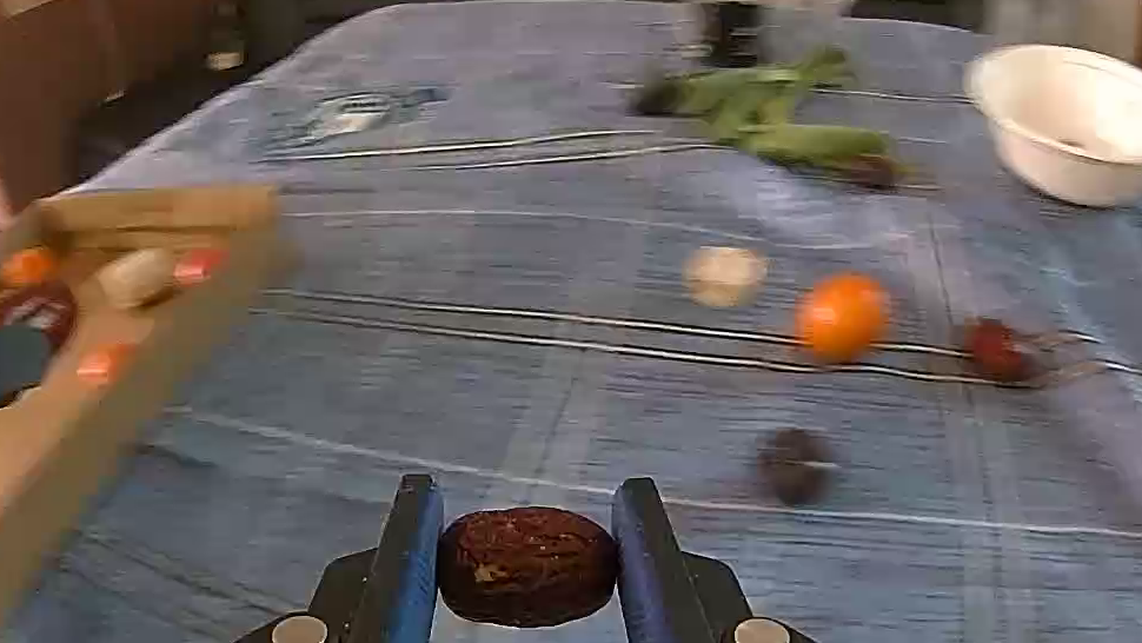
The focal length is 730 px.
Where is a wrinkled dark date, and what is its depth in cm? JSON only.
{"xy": [528, 567], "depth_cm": 11.1}
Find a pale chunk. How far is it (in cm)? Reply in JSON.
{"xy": [721, 274], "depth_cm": 29.3}
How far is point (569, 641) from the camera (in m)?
0.19
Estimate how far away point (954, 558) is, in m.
0.18
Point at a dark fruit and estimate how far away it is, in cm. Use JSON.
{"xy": [791, 462], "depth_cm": 20.8}
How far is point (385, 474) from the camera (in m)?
0.24
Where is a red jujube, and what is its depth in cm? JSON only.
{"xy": [996, 344], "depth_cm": 23.8}
